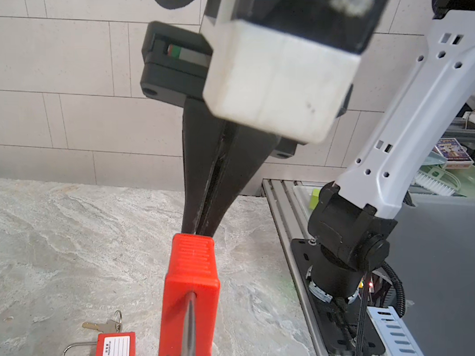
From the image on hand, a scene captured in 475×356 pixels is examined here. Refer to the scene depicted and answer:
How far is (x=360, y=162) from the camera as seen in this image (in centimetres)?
39.4

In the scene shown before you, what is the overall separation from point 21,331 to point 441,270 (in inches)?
25.67

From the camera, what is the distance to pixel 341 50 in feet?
0.246

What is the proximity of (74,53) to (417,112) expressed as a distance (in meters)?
0.584

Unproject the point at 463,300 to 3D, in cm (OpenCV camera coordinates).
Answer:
(32.8, 17.5, 51.9)

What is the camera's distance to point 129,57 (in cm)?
59.4

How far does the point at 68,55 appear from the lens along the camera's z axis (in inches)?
22.58

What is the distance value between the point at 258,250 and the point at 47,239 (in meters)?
0.373

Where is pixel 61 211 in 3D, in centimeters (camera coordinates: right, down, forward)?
(-35.2, 6.2, 53.3)

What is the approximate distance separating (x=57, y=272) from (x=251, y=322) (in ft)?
0.983

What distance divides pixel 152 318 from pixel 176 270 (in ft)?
1.055

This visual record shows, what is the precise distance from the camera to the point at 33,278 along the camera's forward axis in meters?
0.390

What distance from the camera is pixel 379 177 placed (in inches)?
14.86

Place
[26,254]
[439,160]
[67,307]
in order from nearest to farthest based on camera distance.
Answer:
[67,307] < [26,254] < [439,160]

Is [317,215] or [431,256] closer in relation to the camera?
[317,215]

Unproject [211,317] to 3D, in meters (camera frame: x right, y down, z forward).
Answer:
(-0.010, 0.049, 0.109)

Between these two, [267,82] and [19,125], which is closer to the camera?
[267,82]

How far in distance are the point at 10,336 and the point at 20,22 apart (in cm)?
54.2

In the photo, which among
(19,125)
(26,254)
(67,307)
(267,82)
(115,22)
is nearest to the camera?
(267,82)

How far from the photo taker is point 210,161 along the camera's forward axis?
0.148 meters

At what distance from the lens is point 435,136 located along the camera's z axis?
1.220 feet

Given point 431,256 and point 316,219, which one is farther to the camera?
point 431,256

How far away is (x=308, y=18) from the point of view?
0.236 feet
